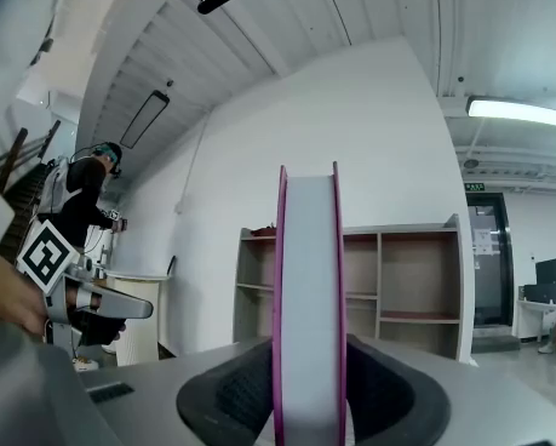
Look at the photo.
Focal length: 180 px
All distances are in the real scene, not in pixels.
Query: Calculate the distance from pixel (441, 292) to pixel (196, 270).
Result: It's about 1.406 m.
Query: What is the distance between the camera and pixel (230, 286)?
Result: The camera is 1.021 m from pixel (230, 286).
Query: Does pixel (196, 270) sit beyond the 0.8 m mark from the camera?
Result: yes
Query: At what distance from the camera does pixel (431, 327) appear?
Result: Roughly 0.428 m.
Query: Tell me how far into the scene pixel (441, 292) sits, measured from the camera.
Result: About 0.447 m.
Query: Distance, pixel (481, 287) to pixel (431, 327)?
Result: About 2.972 m.
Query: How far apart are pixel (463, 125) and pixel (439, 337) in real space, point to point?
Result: Around 2.230 m, point to point.
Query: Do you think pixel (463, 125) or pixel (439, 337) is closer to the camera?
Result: It's pixel (439, 337).
